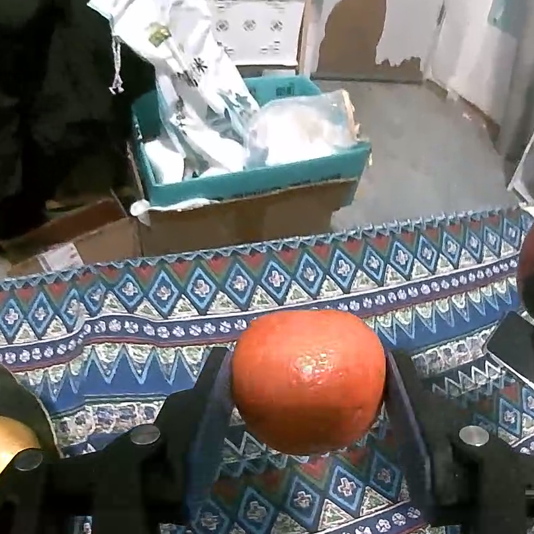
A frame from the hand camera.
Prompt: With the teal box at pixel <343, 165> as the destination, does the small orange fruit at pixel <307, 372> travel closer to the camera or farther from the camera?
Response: farther

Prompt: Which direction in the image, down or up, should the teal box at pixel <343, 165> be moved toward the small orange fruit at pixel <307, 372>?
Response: down

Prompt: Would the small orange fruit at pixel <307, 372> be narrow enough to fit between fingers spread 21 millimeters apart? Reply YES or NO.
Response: NO

